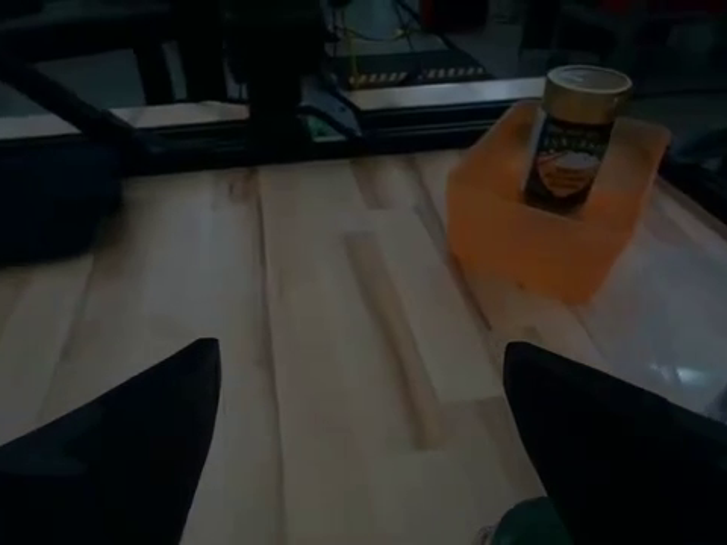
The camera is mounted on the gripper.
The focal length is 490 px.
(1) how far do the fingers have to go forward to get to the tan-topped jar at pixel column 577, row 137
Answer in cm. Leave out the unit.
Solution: 28.7
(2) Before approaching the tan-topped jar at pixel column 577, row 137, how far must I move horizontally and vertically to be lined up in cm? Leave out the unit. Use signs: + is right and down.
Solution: (18.0, -2.4)
